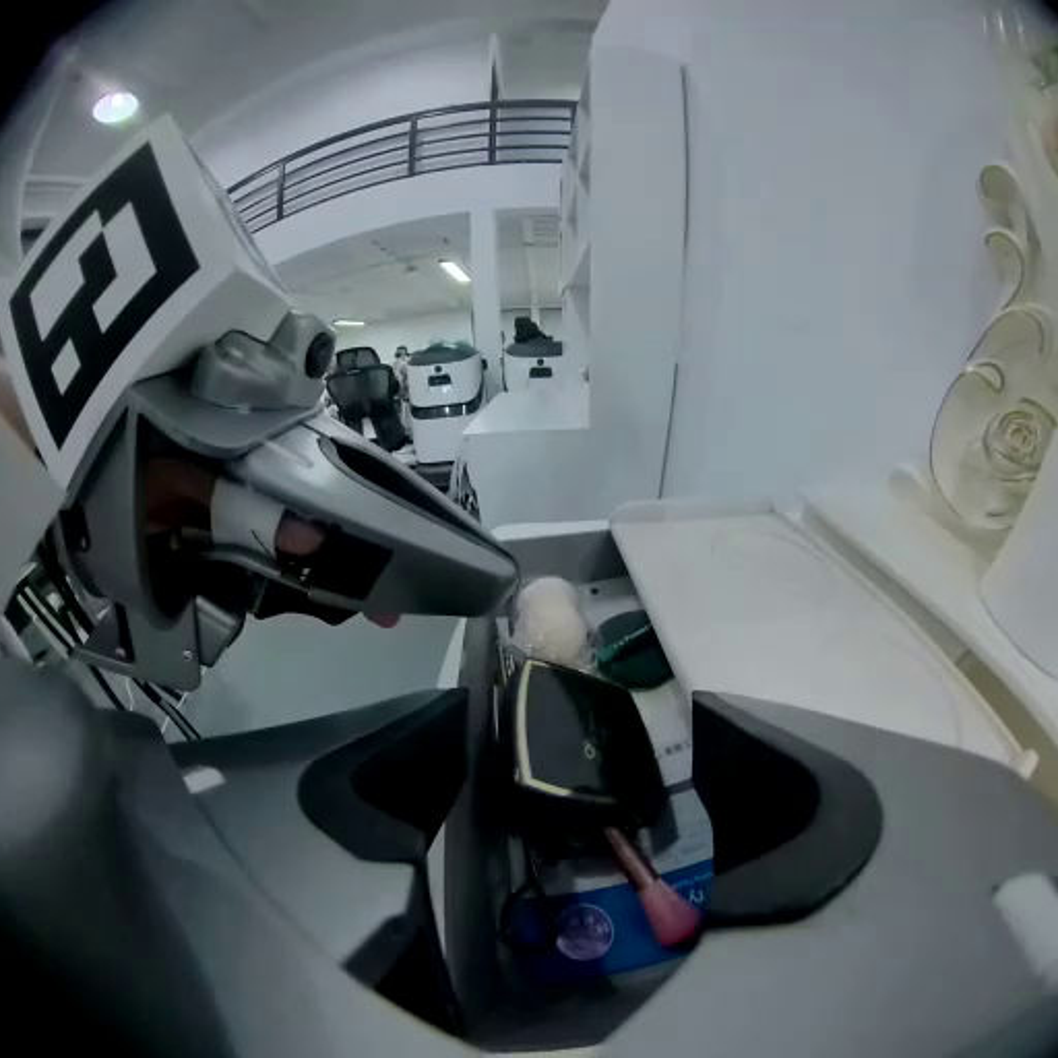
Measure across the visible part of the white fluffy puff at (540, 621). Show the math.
Real span ≈ 4.6 cm
Opposite edges: (513, 621), (589, 621)
Span in the image = 589 - 513 = 76 px
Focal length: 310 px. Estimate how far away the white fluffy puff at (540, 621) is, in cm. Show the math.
Depth = focal length × real span / span in the image = 310 × 4.6 / 76 = 18.8 cm
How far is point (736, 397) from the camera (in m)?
0.541
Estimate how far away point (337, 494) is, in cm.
7.4
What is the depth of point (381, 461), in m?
0.126
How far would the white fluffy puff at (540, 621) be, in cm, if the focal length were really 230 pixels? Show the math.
Depth = focal length × real span / span in the image = 230 × 4.6 / 76 = 13.9 cm
